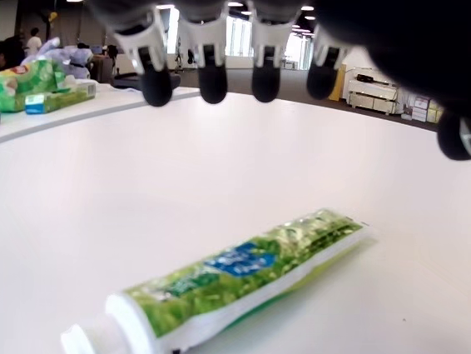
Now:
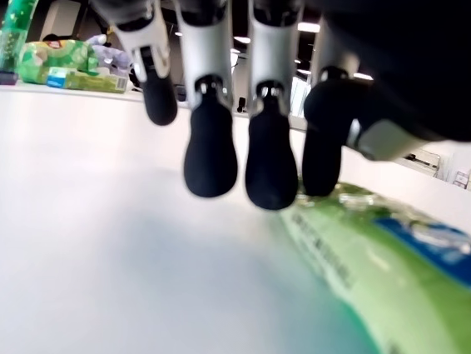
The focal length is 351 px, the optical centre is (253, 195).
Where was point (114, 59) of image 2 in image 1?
[71, 58]
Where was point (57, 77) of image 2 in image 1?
[34, 104]
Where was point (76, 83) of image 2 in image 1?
[53, 105]
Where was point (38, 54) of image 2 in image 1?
[9, 84]
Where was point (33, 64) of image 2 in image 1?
[7, 95]
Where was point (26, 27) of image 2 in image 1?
out of view
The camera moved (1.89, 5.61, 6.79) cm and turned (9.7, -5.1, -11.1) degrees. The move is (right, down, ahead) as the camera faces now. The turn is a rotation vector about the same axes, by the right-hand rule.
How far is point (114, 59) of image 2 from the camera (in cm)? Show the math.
Same point in image 1: (71, 58)
Lens distortion: too large to triangulate
Estimated depth ≈ 89.9 cm
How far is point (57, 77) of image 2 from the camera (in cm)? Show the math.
Same point in image 1: (34, 104)
Lens distortion: too large to triangulate
Estimated depth ≈ 45.8 cm
